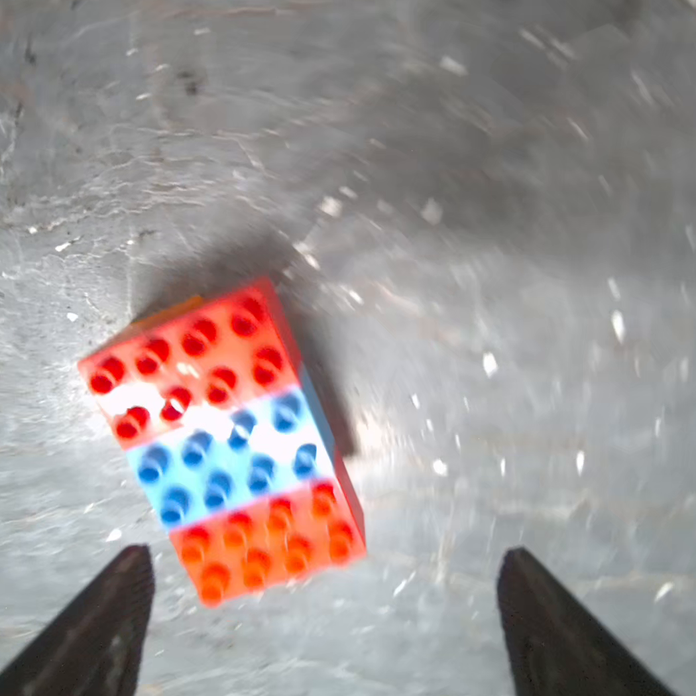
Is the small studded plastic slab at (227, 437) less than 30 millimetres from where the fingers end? no
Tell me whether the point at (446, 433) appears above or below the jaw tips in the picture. above
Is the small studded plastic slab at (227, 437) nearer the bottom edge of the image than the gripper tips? no
